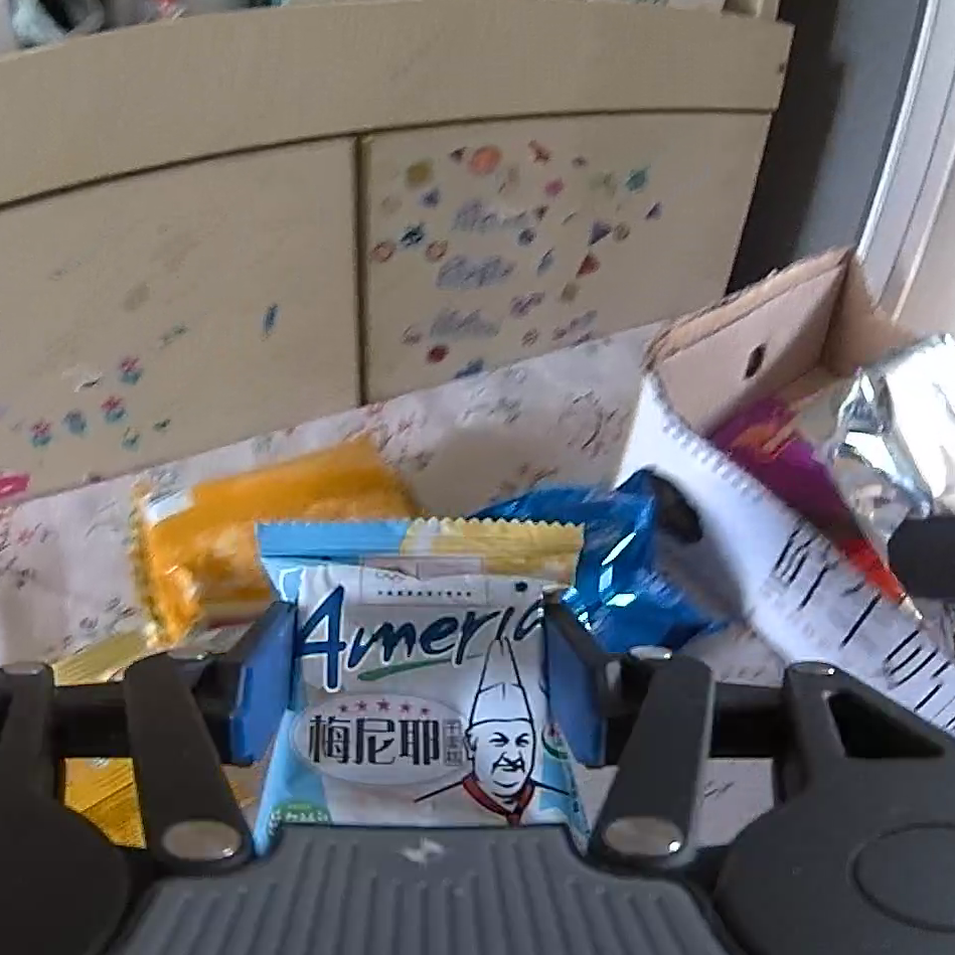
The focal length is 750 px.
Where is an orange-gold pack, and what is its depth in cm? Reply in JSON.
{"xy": [198, 564], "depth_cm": 27.0}
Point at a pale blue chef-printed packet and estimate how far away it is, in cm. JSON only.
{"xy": [417, 713], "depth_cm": 13.5}
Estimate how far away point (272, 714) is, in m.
0.12
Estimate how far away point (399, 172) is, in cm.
32.5
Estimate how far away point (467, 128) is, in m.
0.33
